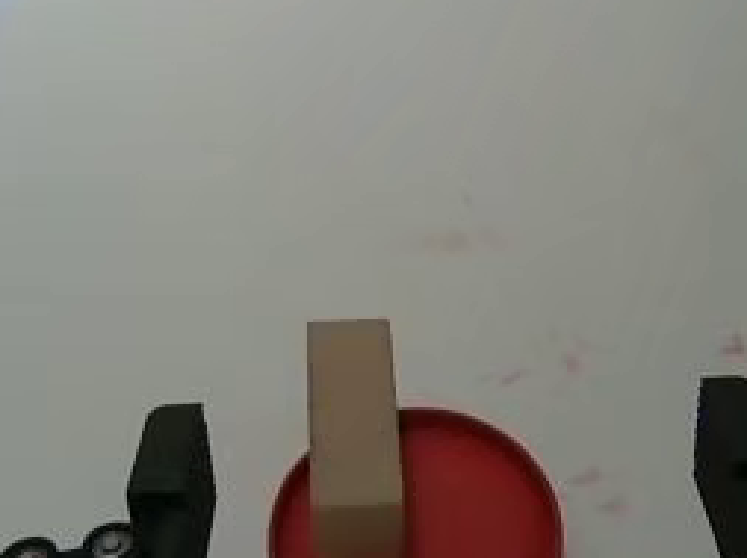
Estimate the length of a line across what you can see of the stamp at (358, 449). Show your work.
True size ≈ 2.0 cm
Edges: (308, 452), (399, 448)
Size in the image = √((399 - 308)² + (452 - 448)²) = 91 px
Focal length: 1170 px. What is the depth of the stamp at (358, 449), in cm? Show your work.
Distance from the camera = focal length · true size / size in the image = 1170 · 2.0 / 91 = 25.7 cm
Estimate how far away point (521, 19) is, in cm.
41.2
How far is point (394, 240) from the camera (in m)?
0.341
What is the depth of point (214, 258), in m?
0.336
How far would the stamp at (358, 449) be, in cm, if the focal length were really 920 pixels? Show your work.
Distance from the camera = focal length · true size / size in the image = 920 · 2.0 / 91 = 20.2 cm
